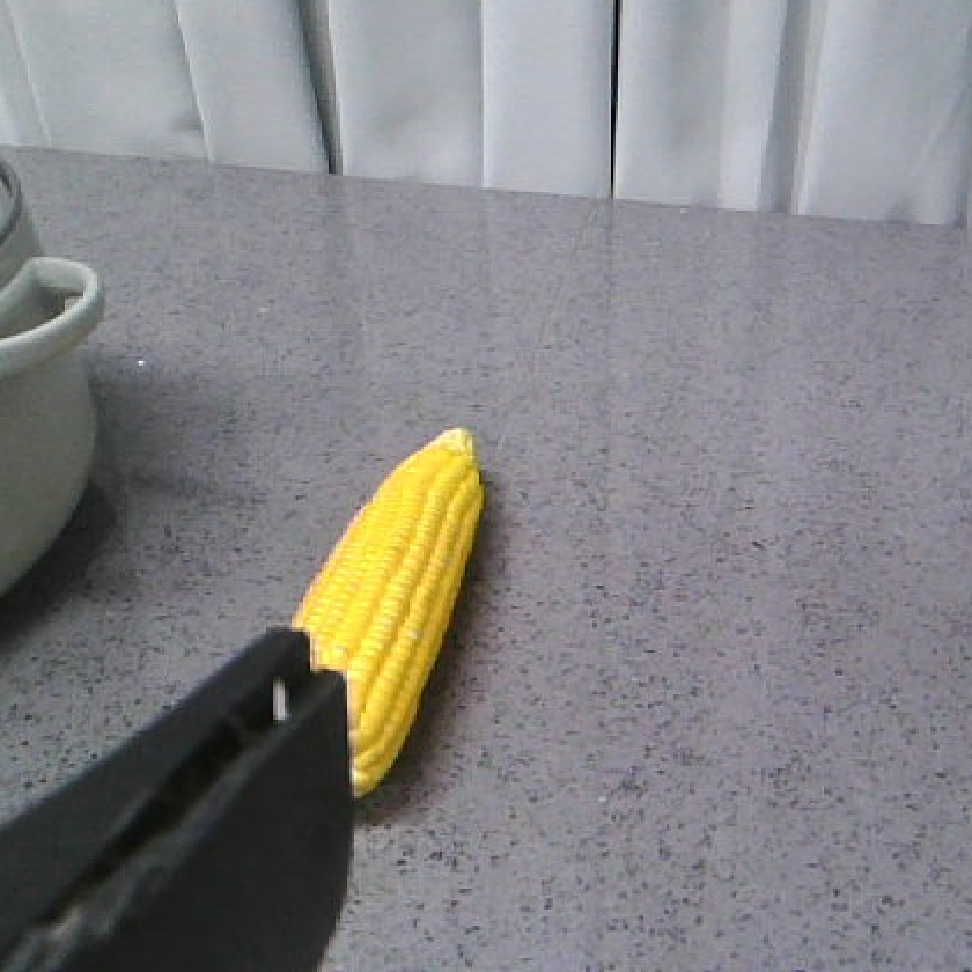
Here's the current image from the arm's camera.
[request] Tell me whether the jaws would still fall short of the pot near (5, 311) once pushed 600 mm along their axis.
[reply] no
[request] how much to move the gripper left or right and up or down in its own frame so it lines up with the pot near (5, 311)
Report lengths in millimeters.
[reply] 219 mm left, 37 mm down
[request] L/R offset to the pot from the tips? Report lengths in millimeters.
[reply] 219 mm left
